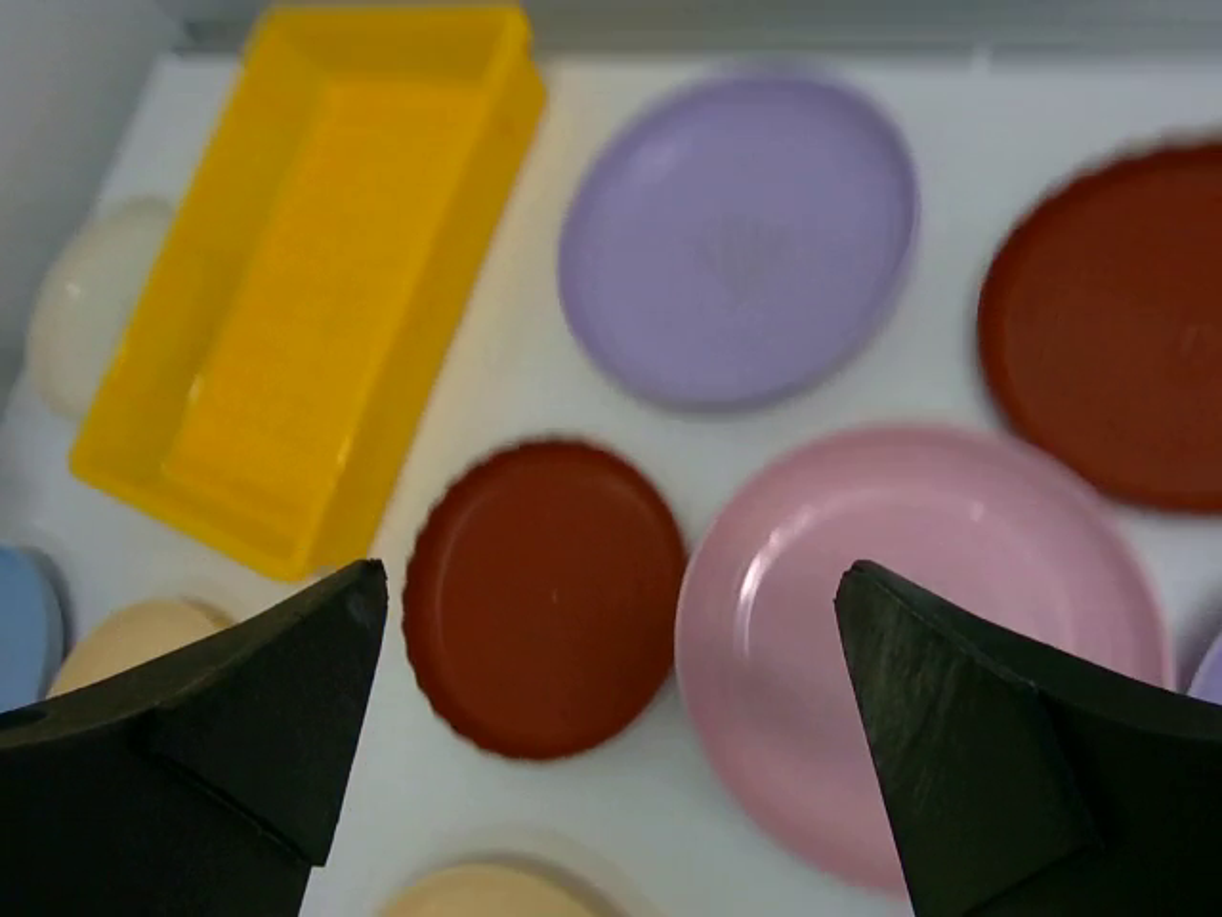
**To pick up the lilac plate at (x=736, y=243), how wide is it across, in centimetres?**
20 centimetres

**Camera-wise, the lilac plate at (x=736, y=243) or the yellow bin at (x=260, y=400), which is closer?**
the lilac plate

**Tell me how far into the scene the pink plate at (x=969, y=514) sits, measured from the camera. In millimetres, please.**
344 millimetres

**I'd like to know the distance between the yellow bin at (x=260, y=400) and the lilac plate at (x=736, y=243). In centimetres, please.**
36 centimetres

